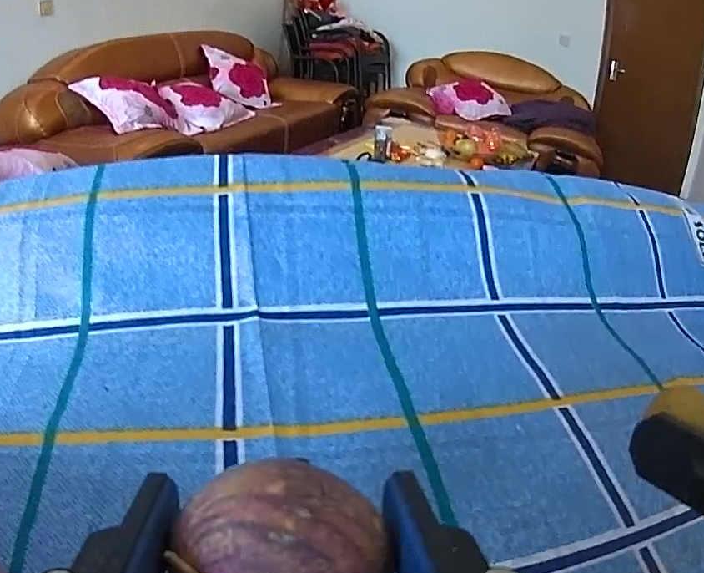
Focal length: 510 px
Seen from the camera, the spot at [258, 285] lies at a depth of 27.2 centimeters.
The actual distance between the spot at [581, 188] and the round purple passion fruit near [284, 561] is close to 35.5 centimeters.
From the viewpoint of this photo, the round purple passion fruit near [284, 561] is 8.1 centimeters away.
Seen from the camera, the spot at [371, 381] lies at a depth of 23.4 centimeters.
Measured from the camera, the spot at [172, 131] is 196.8 centimeters away.
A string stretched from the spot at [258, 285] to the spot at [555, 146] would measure 304.3 centimeters.
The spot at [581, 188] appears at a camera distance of 35.6 centimeters.
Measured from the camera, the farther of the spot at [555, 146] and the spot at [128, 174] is the spot at [555, 146].
